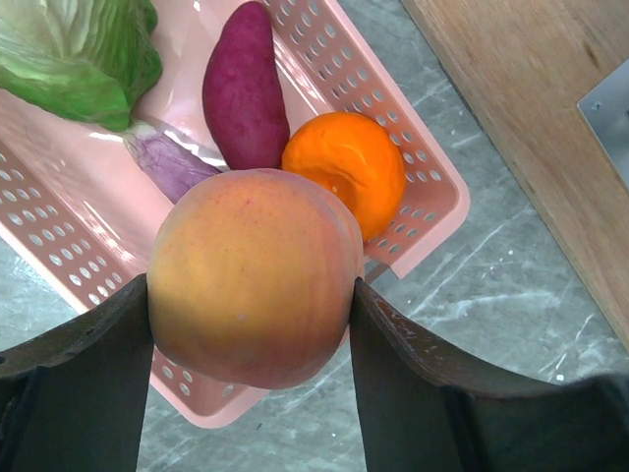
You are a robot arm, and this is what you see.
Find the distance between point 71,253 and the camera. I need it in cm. roughly 23.9 cm
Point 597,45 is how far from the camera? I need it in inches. roughly 13.4 in
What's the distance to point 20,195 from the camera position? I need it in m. roughly 0.234 m
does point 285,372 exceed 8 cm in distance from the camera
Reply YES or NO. YES
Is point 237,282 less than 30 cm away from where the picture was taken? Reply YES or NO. YES
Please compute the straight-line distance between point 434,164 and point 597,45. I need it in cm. roughly 19.8 cm
